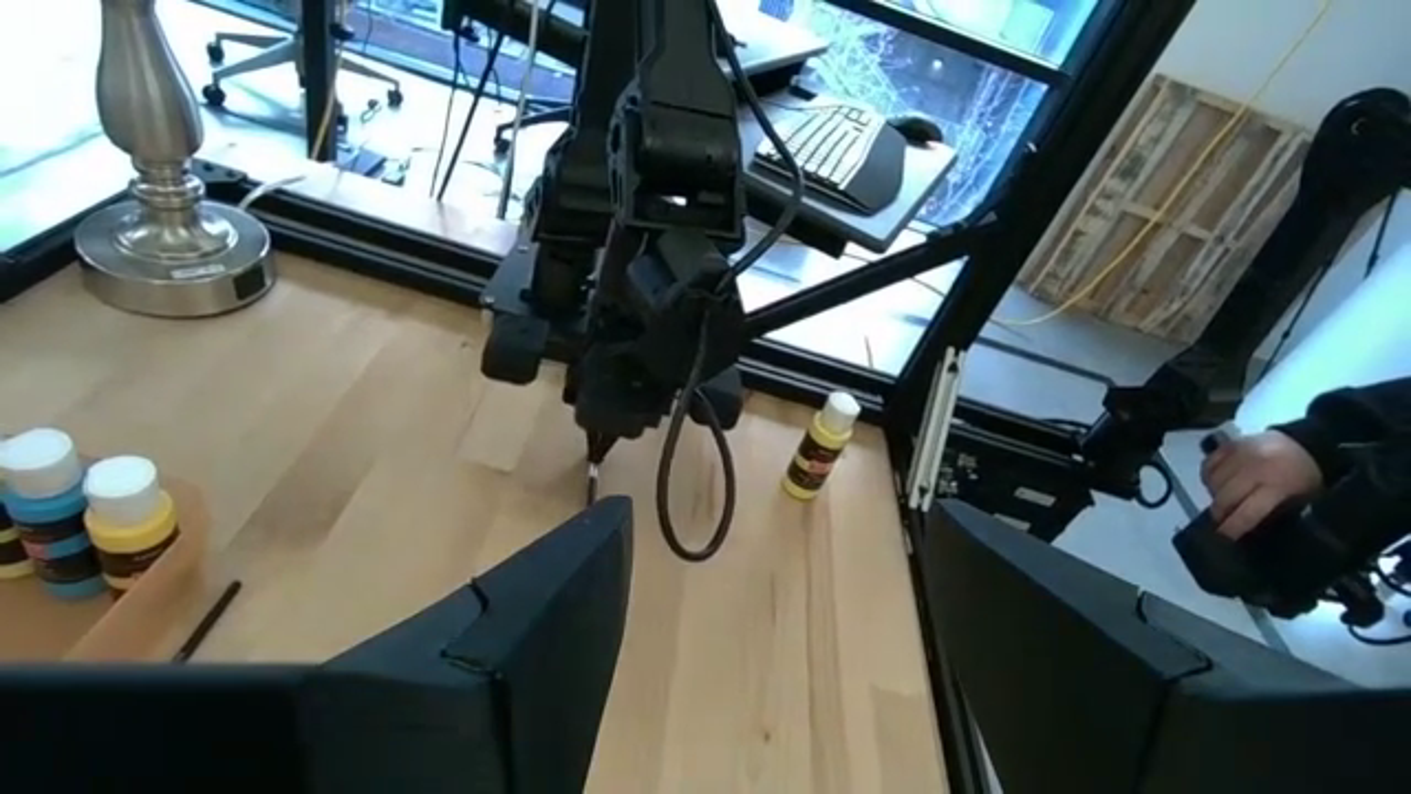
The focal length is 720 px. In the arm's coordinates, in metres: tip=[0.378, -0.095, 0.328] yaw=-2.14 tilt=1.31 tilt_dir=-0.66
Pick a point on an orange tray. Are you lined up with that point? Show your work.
Orange tray: at (135, 627)
Spot straight below the gripper: below the picture
Offset right in the picture ~ -0.209 m
Offset up in the picture ~ 0.139 m
Picture right, in the arm's axes = (cos(yaw), sin(yaw)) = (cos(-2.14), sin(-2.14)) = (-0.539, -0.842)
Picture up, in the arm's axes = (-sin(yaw), cos(yaw)) = (0.842, -0.539)
Move = offset right * picture right + offset up * picture up = -0.209 * (-0.539, -0.842) + 0.139 * (0.842, -0.539) = (0.230, 0.101) m
Goal = tip + move = (0.378, -0.095) + (0.230, 0.101) = (0.608, 0.006) m
Length of the move = sqrt(0.230**2 + 0.101**2) = 0.251 m
Lined up (within 0.02 m)? 0.251 >= 0.02, so no
